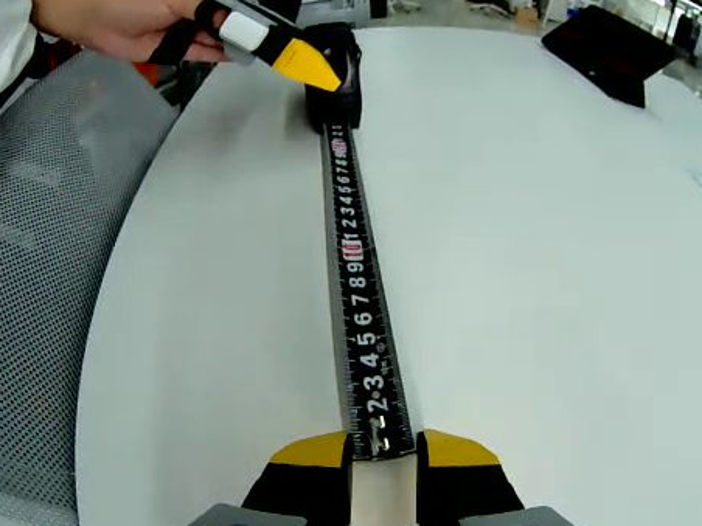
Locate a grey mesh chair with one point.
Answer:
[10, 295]

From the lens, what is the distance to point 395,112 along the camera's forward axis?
270 mm

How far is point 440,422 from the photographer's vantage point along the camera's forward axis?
0.428 feet

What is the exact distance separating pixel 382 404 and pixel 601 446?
11.6cm

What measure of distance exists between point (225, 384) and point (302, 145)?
0.614ft

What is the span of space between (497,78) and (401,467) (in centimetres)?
38.5

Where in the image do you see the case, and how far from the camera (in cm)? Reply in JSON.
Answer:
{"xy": [336, 109], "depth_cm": 24.1}

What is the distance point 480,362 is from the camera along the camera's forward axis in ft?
0.47

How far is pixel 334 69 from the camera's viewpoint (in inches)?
8.80

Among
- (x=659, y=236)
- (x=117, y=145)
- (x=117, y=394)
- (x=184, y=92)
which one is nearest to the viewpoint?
(x=117, y=394)

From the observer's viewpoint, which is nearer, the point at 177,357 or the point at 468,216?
the point at 177,357

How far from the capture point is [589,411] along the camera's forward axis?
0.393 ft

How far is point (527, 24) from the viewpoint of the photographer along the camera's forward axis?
8.723 ft

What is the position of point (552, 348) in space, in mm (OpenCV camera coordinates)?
(102, 44, 142)

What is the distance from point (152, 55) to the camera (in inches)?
7.98

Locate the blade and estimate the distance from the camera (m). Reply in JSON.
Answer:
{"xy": [357, 295], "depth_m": 0.157}

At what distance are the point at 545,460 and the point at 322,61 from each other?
0.26m

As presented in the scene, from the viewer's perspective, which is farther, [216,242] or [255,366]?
[216,242]

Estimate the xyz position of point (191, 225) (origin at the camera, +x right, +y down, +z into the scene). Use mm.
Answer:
(-113, -26, 214)

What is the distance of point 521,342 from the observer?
5.77 inches
